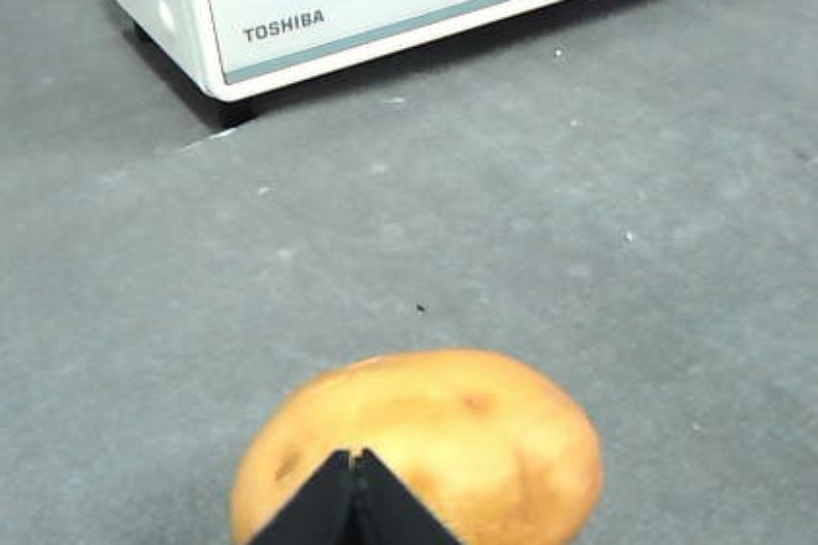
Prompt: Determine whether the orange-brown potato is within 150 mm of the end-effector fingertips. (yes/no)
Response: yes

